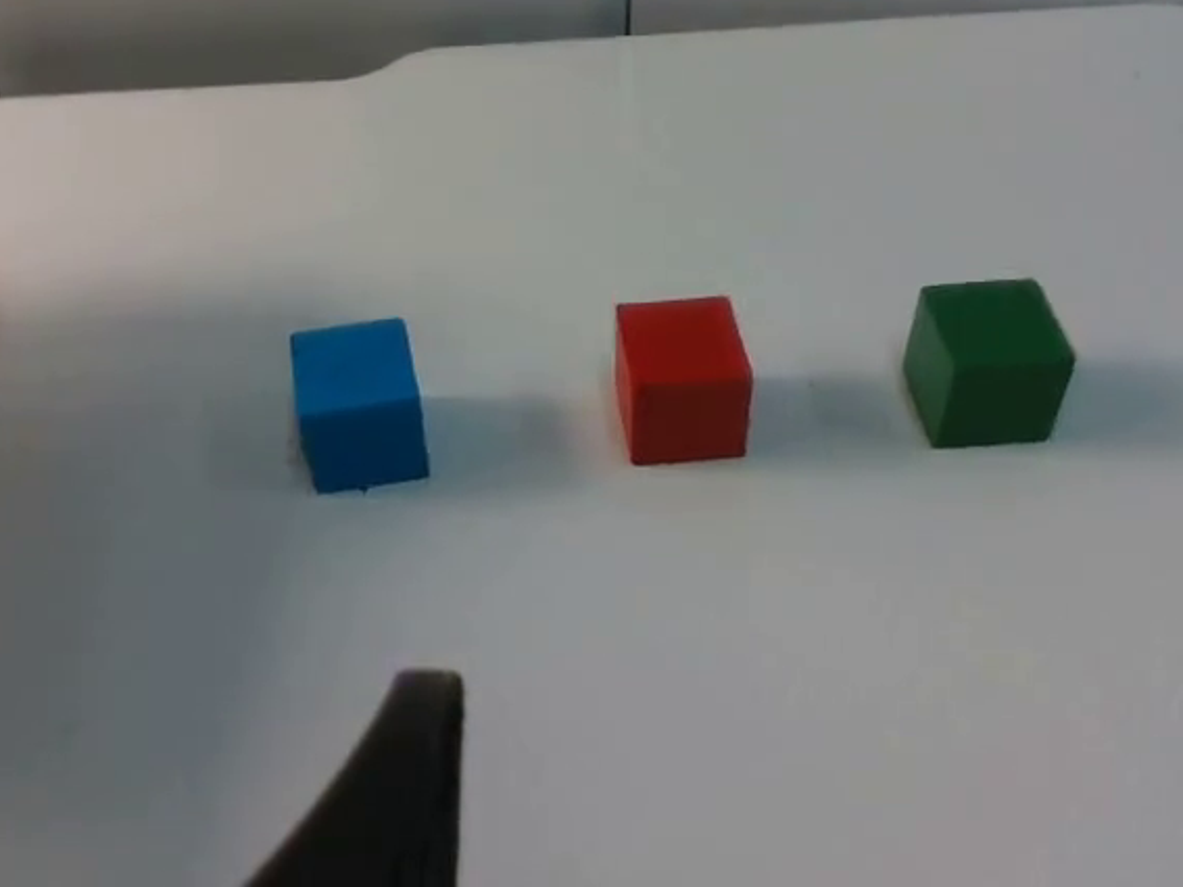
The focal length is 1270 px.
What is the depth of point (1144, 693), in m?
0.458
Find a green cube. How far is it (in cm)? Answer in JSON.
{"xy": [985, 364], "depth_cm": 50.0}
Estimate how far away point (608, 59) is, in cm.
76.5
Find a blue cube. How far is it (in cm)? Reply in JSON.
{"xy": [357, 405], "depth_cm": 50.4}
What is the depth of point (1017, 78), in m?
0.733
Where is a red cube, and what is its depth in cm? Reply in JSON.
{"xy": [685, 380], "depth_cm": 50.7}
